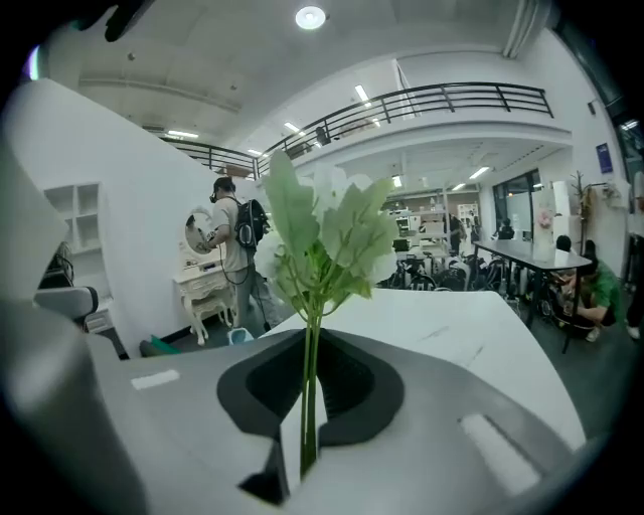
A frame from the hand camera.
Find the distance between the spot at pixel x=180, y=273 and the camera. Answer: approximately 142 centimeters
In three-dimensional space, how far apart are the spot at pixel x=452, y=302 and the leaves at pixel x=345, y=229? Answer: approximately 57 centimeters
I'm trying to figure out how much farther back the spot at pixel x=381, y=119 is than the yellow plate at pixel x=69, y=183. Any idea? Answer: no yellow plate in view
